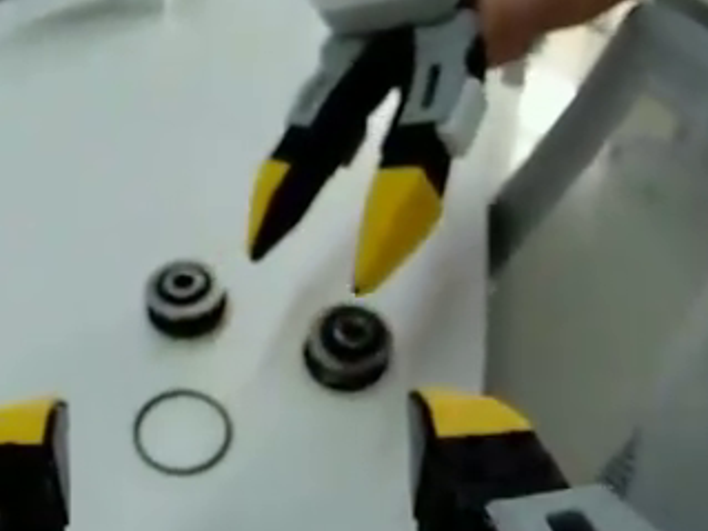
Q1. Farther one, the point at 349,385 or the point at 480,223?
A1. point at 480,223

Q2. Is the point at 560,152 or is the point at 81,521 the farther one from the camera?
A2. point at 560,152

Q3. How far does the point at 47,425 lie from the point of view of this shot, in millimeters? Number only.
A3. 84

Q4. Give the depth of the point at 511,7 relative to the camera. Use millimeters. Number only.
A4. 240

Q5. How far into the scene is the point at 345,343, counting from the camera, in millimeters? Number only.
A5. 224

